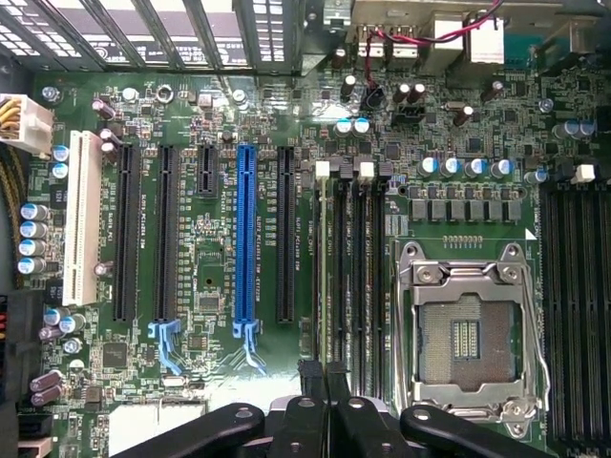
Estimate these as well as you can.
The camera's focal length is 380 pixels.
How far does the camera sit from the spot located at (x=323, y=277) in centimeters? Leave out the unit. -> 19.4
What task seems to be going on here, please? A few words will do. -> Handling or installing computer memory
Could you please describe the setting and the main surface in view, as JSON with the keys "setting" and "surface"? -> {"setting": "inside of an open computer case", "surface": "green motherboard"}
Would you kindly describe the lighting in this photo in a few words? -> Bright, with some glare
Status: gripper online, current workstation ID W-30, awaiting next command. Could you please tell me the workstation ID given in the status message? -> W-30
